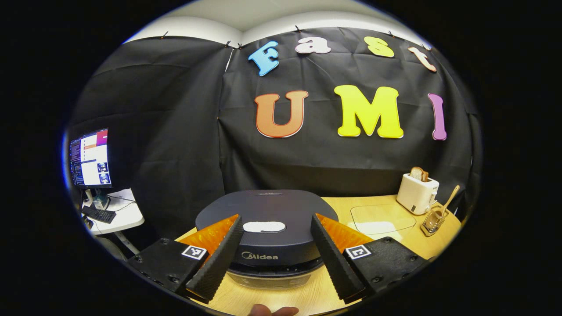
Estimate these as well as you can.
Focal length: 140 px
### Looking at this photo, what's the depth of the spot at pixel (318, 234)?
11.0 cm

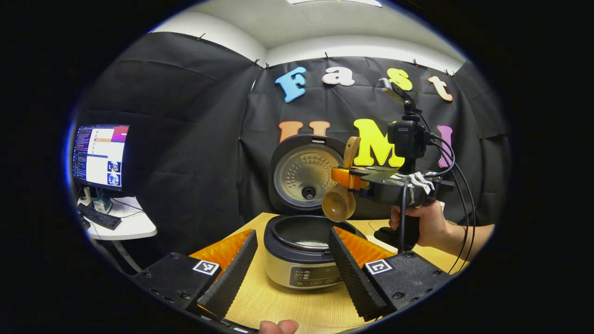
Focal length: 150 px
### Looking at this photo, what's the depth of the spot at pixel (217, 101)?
73.6 cm

